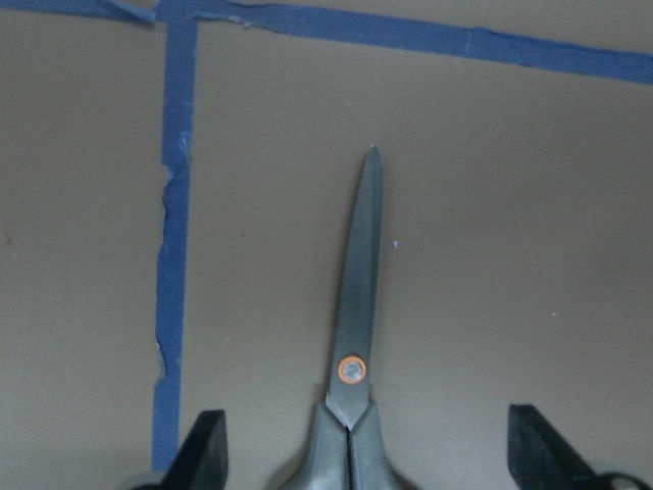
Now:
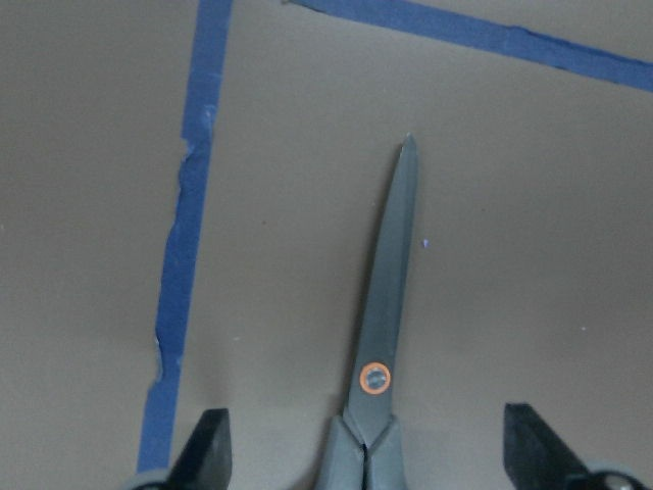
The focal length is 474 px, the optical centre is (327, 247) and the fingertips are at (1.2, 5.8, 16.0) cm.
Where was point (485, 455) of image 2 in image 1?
[463, 432]
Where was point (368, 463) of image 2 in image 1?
[351, 443]
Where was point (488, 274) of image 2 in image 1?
[457, 269]
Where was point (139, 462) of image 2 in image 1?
[153, 446]
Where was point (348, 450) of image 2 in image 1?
[331, 432]
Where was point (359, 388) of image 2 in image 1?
[338, 379]
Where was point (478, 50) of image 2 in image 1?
[440, 55]
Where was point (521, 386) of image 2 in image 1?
[496, 371]
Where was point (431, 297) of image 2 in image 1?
[403, 293]
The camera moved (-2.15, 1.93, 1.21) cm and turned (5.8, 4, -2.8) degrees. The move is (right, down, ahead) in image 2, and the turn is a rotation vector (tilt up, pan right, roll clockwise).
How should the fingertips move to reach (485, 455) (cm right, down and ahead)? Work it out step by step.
Match in image 1: (463, 432)
Lens distortion: small
Corrected for the turn = (463, 432) rotated by (-5.8, -4, 2.8) degrees = (423, 492)
Parallax in x = 423 - 485 = -62 px
Pixels from centre = 423 - 327 = 96 px
Depth = (focal length · move right - pixels from centre · move ahead) / parallax = (474 · (-2.15) - 96 · 1.21) / (-62) = (-1019.1 - 116.16) / (-62) = -1135.26 / (-62) = 18.3 cm
Right of the camera = (x - centre x) · depth / focal length = (485 - 327) · 18.3 / 474 = 6.1 cm
Down from the camera = (y - centre y) · depth / focal length = (455 - 247) · 18.3 / 474 = 8.0 cm
From the fingertips = (right, down, depth) - fingertips = (6.1, 8.0, 18.3) - (1.2, 5.8, 16.0) = (4.9, 2.2, 2.3) cm
Is that point where the fingertips would close? no
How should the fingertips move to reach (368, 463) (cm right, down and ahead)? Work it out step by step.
Match in image 1: (351, 443)
Lens distortion: small
Corrected for the turn = (351, 443) rotated by (-5.8, -4, 2.8) degrees = (307, 502)
Parallax in x = 307 - 368 = -61 px
Pixels from centre = 307 - 327 = -20 px
Depth = (focal length · move right - pixels from centre · move ahead) / parallax = (474 · (-2.15) - (-20) · 1.21) / (-61) = (-1019.1 - (-24.2)) / (-61) = -994.9 / (-61) = 16.3 cm
Right of the camera = (x - centre x) · depth / focal length = (368 - 327) · 16.3 / 474 = 1.4 cm
Down from the camera = (y - centre y) · depth / focal length = (463 - 247) · 16.3 / 474 = 7.4 cm
From the fingertips = (right, down, depth) - fingertips = (1.4, 7.4, 16.3) - (1.2, 5.8, 16.0) = (0.2, 1.6, 0.3) cm
Is that point where the fingertips would close? maybe
